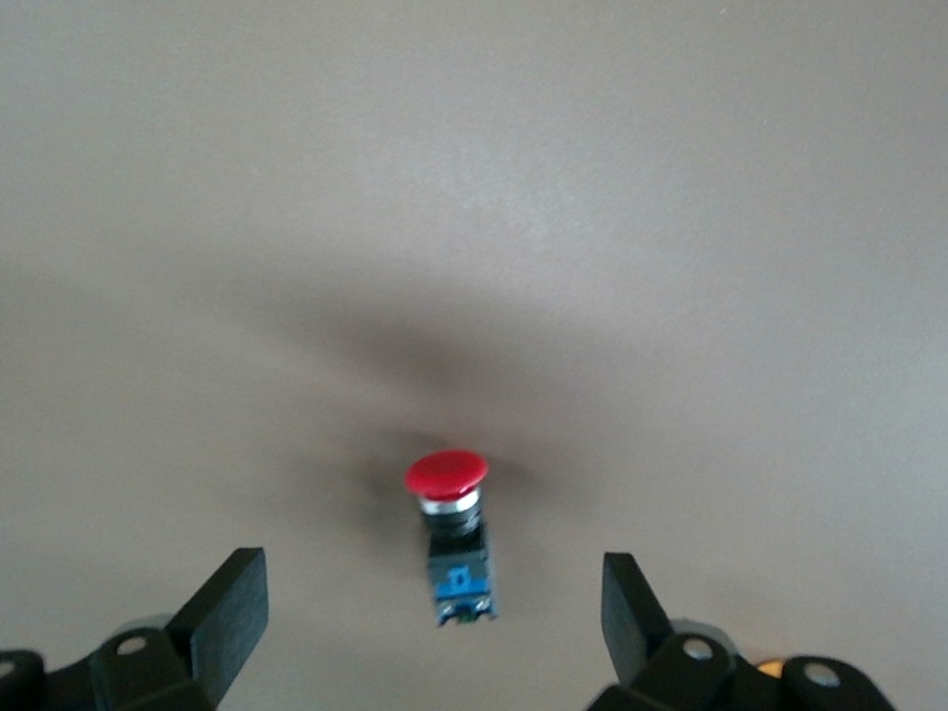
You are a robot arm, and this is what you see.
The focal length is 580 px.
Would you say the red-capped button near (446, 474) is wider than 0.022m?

Yes.

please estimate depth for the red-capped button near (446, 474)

0.265m.

